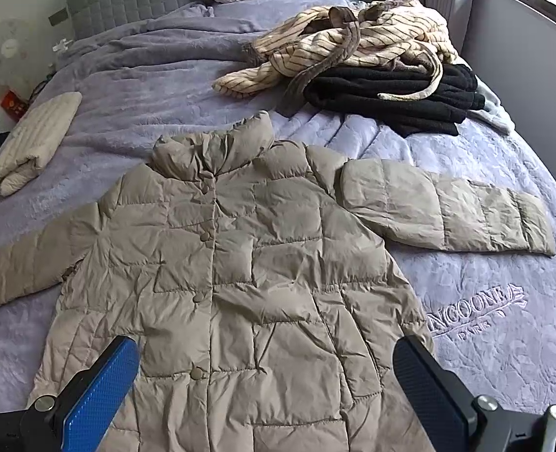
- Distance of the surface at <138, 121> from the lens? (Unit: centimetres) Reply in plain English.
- In this image, the depth of the surface at <138, 121> is roughly 74.1cm.
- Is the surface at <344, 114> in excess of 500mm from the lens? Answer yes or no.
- Yes
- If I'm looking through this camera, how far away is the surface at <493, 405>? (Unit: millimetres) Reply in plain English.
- The distance between the lens and the surface at <493, 405> is 59mm.
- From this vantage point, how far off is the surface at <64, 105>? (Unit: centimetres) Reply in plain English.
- The camera is separated from the surface at <64, 105> by 81.4cm.
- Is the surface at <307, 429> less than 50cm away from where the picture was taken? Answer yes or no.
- Yes
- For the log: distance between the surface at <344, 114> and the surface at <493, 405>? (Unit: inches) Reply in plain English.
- The direct distance between the surface at <344, 114> and the surface at <493, 405> works out to 26.7in.
